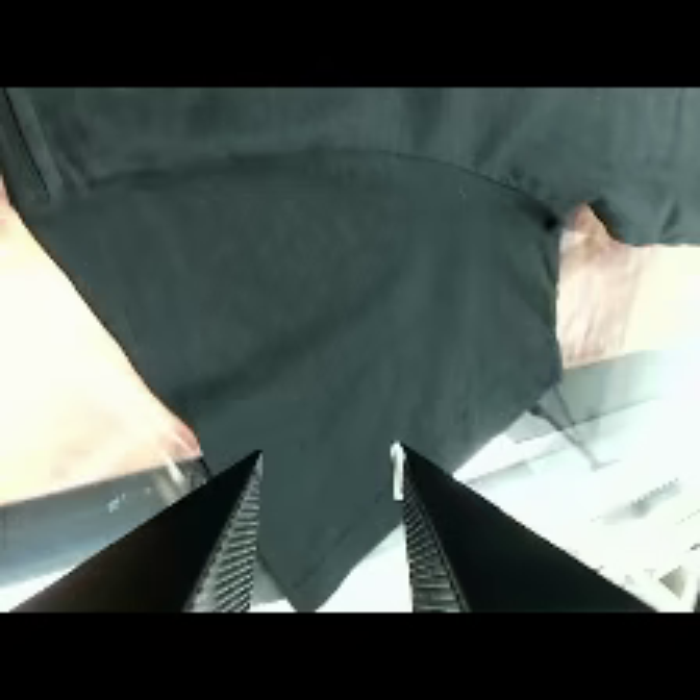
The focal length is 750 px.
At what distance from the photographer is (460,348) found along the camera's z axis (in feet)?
1.153

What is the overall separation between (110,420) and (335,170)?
0.119m

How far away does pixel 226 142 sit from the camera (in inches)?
9.02

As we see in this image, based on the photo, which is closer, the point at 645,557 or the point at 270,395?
the point at 270,395

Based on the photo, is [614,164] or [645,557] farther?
[645,557]

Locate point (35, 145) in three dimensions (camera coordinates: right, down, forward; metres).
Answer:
(-0.077, -0.057, 0.199)

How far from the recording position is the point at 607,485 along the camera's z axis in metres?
0.514

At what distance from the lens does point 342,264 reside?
28.6cm

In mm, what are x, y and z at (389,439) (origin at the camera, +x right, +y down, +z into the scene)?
(28, 35, 340)

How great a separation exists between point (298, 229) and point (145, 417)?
0.087 meters

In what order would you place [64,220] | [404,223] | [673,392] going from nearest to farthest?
[64,220], [404,223], [673,392]

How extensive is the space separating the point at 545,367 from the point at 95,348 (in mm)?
247

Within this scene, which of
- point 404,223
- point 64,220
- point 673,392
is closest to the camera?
point 64,220

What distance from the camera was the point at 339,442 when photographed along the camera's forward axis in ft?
1.046

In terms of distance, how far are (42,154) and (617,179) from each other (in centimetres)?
29.5

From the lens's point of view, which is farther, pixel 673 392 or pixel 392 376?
pixel 673 392

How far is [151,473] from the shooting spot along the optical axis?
0.279m

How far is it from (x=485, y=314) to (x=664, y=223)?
147 mm

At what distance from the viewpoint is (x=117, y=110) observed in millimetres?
207

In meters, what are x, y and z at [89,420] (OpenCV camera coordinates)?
(-0.081, 0.020, 0.256)

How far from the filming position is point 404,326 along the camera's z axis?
321 millimetres

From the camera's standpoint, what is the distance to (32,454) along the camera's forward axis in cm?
24.8

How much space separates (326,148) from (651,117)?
214 millimetres
